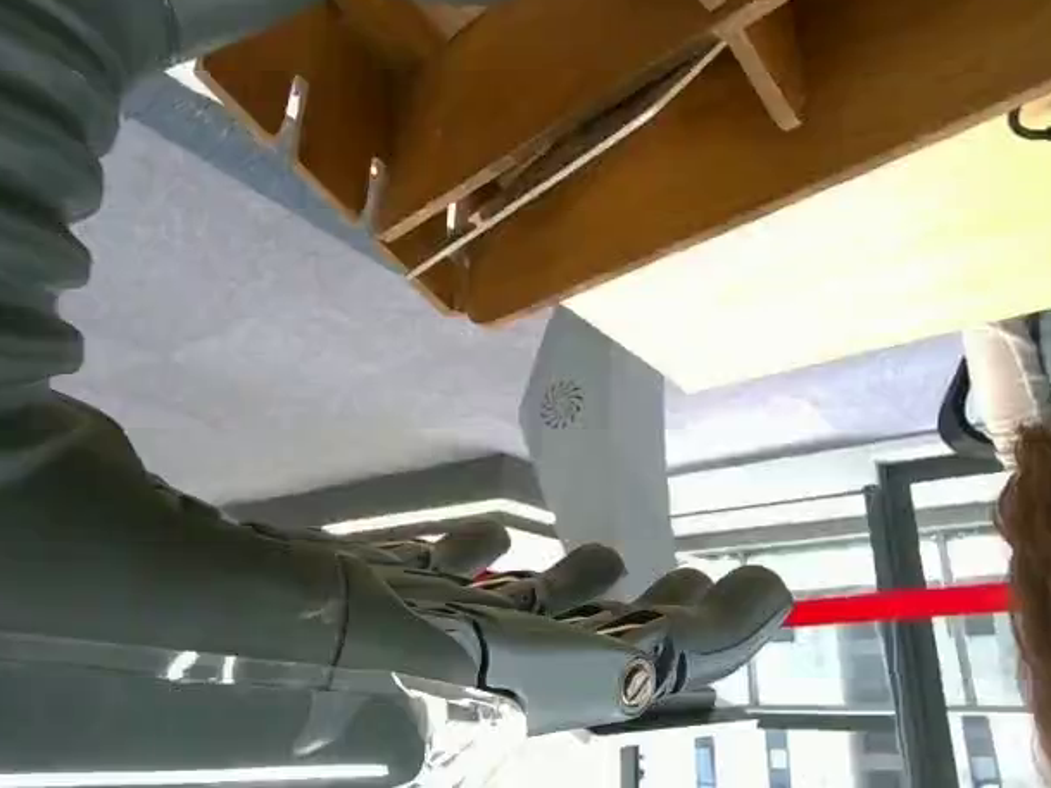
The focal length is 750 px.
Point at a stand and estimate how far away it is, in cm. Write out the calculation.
Location: (594, 425)
Endpoints: (533, 456), (665, 447)
Size in pixels = √((665 − 533)² + (456 − 447)²) = 132 px
True size ≈ 25.8 cm
Depth = focal length × true size ÷ size in pixels = 750 × 25.8 ÷ 132 = 146.6 cm
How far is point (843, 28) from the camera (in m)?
0.15
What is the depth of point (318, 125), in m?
0.19
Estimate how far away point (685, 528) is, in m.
4.31
